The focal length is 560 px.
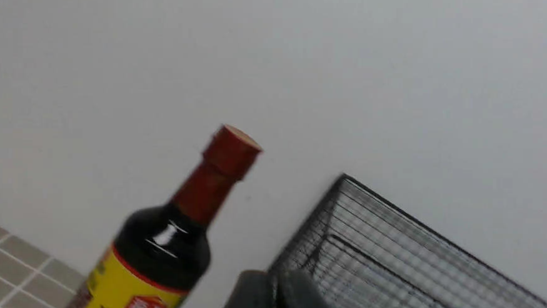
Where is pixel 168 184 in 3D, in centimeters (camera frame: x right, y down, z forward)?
(-10.9, 3.2, 58.6)

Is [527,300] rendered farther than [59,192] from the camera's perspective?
Yes

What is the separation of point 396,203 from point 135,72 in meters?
0.304

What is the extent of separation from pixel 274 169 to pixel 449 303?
0.254 m

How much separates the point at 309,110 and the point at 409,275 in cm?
21.8

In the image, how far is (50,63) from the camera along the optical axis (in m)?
0.556

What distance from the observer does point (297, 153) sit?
0.589 metres

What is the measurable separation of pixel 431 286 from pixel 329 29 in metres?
0.305

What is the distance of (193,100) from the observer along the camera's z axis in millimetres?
571

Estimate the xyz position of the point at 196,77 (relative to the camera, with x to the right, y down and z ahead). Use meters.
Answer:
(-0.077, -0.076, 0.567)

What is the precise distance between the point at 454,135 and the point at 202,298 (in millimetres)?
321

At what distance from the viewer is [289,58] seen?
56.9 cm

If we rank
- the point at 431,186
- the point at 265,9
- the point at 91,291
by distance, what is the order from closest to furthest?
the point at 91,291 → the point at 265,9 → the point at 431,186

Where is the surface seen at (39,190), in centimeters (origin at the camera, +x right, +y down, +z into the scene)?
(-24.1, 3.8, 57.8)

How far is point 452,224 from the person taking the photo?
617 millimetres

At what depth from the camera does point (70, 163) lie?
1.887 feet

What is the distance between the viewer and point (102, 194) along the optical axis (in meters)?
0.583

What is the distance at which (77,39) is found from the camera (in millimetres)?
553

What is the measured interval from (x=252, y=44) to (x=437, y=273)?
322 mm

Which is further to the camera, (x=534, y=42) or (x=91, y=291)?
(x=534, y=42)

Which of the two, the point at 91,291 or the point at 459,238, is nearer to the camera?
the point at 91,291

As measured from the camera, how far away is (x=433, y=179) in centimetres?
60.5

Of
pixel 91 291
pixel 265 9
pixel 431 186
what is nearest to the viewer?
pixel 91 291
